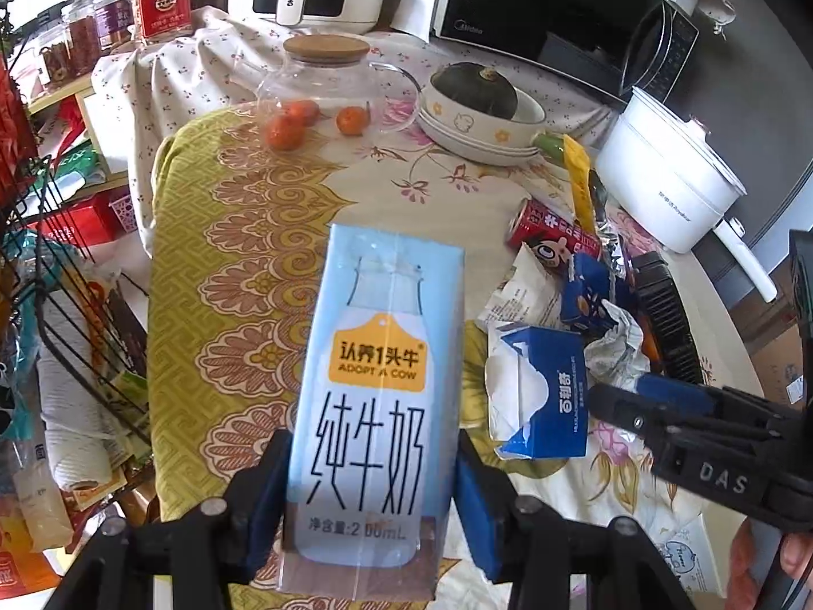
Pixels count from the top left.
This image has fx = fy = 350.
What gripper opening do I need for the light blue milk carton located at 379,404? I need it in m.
0.046
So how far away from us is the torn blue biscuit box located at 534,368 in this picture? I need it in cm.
20.9
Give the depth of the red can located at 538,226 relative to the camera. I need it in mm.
266
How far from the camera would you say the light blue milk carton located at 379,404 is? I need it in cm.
9.6
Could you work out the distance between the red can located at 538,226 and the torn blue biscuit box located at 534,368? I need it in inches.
5.4
